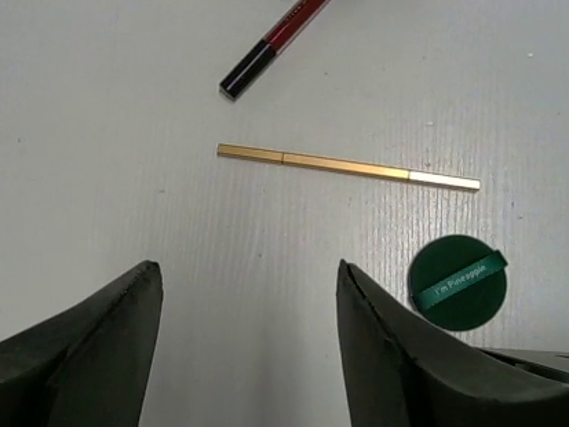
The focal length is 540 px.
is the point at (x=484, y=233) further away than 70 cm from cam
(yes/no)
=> No
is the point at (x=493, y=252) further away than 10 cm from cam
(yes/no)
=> Yes
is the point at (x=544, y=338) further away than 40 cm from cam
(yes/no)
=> No
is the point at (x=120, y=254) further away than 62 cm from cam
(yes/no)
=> No
